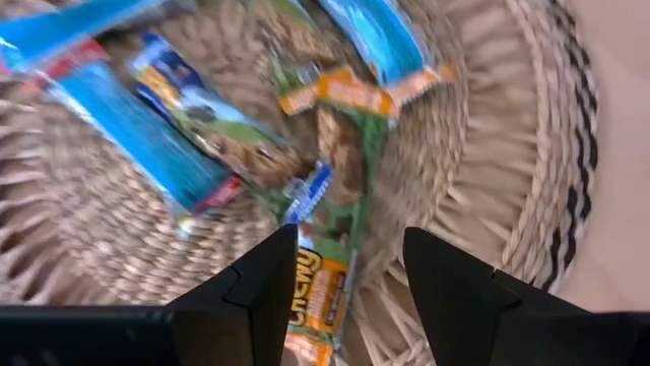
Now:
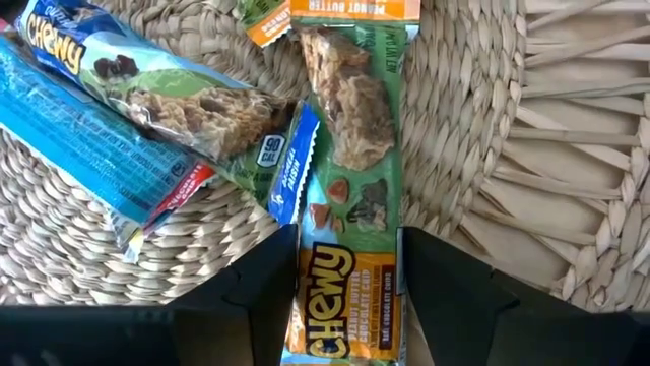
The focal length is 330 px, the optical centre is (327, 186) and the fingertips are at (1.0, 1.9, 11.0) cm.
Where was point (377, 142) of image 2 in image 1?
[353, 191]
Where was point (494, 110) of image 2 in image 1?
[434, 185]
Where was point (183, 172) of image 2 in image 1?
[222, 182]
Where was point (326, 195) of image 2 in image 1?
[313, 217]
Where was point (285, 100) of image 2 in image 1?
[312, 159]
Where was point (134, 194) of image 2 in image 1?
[189, 191]
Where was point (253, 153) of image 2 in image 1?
[284, 188]
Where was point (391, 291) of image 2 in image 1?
[341, 288]
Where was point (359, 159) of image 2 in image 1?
[338, 199]
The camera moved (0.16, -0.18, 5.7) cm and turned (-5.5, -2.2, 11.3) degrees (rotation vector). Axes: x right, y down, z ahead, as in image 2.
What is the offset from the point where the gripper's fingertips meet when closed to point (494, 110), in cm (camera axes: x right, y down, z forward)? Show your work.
Match in image 1: (434, 185)
Lens distortion: small
Corrected for the turn = (434, 185) rotated by (5.5, 2.2, -11.3) degrees = (444, 130)
Disparity in x = 444 - 494 = -50 px
Pixels from centre = 444 - 327 = 117 px
Depth = (focal length * move right - pixels from centre * move ahead) / disparity = (330 * 0.16 - 117 * 5.7) / (-50) = (52.8 - 666.9) / (-50) = -614.1 / (-50) = 12.3 cm
Right of the camera = (x - centre x) * depth / focal length = (494 - 327) * 12.3 / 330 = 6.2 cm
Down from the camera = (y - centre y) * depth / focal length = (110 - 186) * 12.3 / 330 = -2.8 cm
Offset = (right, down, depth) - fingertips = (6.2, -2.8, 12.3) - (1.0, 1.9, 11.0) = (5.2, -4.7, 1.3) cm
Between the fingers? no
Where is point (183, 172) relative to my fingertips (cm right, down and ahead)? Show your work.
Match in image 1: (222, 182)
Lens distortion: small
Corrected for the turn = (222, 182) rotated by (5.5, 2.2, -11.3) degrees = (234, 170)
Disparity in x = 234 - 183 = 51 px
Pixels from centre = 234 - 327 = -93 px
Depth = (focal length * move right - pixels from centre * move ahead) / disparity = (330 * 0.16 - (-93) * 5.7) / 51 = (52.8 - (-530.1)) / 51 = 582.9 / 51 = 11.4 cm
Right of the camera = (x - centre x) * depth / focal length = (183 - 327) * 11.4 / 330 = -5.0 cm
Down from the camera = (y - centre y) * depth / focal length = (172 - 186) * 11.4 / 330 = -0.5 cm
Offset = (right, down, depth) - fingertips = (-5.0, -0.5, 11.4) - (1.0, 1.9, 11.0) = (-6.0, -2.4, 0.4) cm
Between the fingers? no
